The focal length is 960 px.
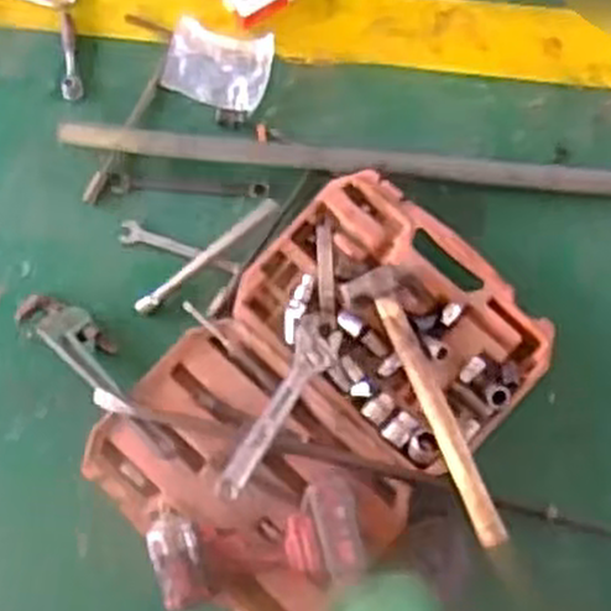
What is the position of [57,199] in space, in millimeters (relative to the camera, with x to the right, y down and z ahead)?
(-360, -153, 1394)

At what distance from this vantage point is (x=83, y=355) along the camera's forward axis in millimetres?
1302

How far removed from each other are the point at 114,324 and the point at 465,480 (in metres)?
0.52

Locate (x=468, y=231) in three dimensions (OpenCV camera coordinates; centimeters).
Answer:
(23.5, -10.6, 140.6)

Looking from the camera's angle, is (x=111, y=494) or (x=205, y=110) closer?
(x=111, y=494)

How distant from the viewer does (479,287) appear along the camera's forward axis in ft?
4.33

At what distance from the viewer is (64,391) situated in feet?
4.26

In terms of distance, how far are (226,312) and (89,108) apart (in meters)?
0.39

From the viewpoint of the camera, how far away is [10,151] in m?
1.42

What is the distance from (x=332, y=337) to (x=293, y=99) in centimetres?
37.7

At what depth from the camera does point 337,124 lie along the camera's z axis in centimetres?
143.3

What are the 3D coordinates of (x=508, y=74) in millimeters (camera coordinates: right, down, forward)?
(300, -340, 1450)

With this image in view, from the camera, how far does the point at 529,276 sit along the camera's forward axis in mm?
1393

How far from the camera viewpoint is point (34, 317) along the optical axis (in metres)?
1.31

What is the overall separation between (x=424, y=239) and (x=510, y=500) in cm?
37.1

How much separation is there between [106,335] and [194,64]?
417mm

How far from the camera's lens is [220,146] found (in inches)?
55.03

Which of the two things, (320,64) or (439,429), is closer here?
(439,429)

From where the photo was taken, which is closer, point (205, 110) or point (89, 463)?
point (89, 463)

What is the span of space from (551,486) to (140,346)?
1.939 feet

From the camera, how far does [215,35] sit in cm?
140.3
